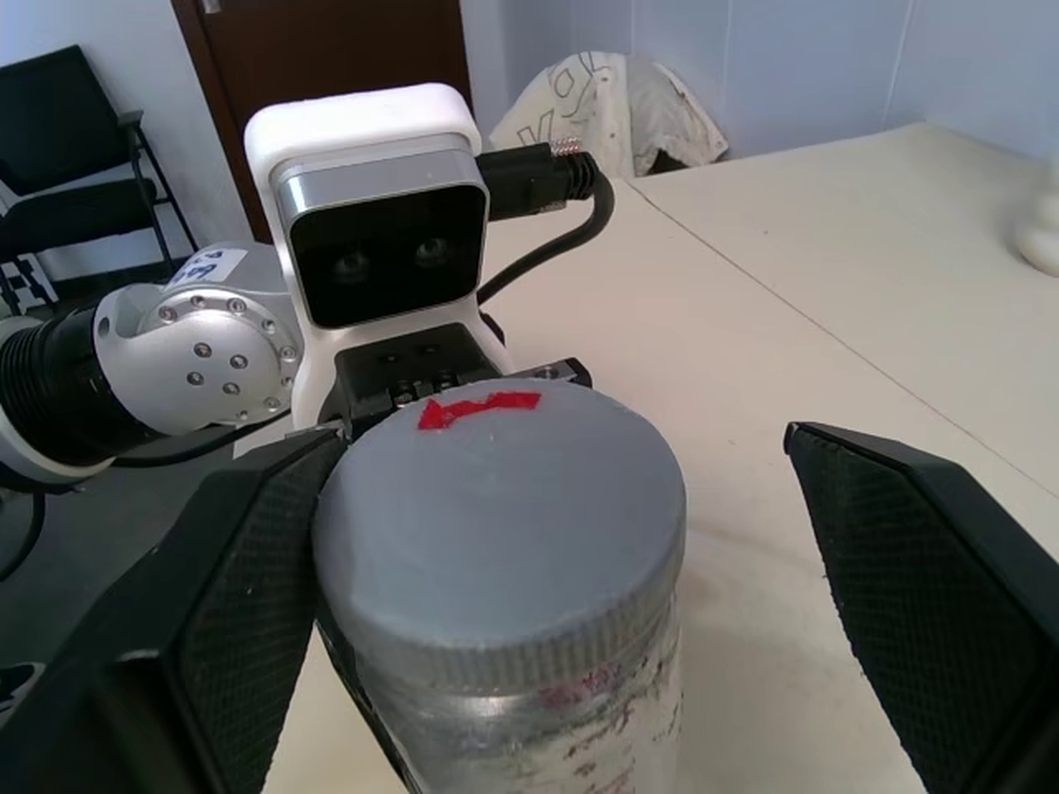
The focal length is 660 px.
Question: How wide should I open the fingers to get around the grey lid at x=498, y=550?
Answer: 1.8 inches.

